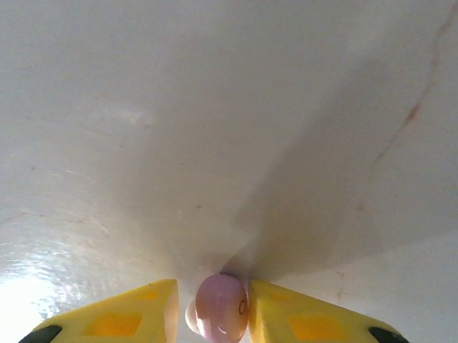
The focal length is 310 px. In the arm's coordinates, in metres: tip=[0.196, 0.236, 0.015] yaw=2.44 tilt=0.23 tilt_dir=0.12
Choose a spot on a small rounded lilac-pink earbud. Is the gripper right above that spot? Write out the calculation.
Small rounded lilac-pink earbud: at (216, 314)
Going straight down, the gripper lands at: (213, 293)
Error right in the image ≈ 0.002 m
Error up in the image ≈ 0.003 m
Image right, in the arm's axes = (cos(yaw), sin(yaw)) = (cos(2.44), sin(2.44)) = (-0.764, 0.645)
Image up, in the arm's axes = (-sin(yaw), cos(yaw)) = (-0.645, -0.764)
Move = error right × image right + error up × image up = 0.002 × (-0.764, 0.645) + 0.003 × (-0.645, -0.764) = (-0.003, -0.001) m
Target = tip + move = (0.196, 0.236) + (-0.003, -0.001) = (0.193, 0.235) m
Distance to move = √((-0.003)² + (-0.001)²) = 0.003 m
Lined up (within 0.02 m)? 0.003 < 0.02, so yes
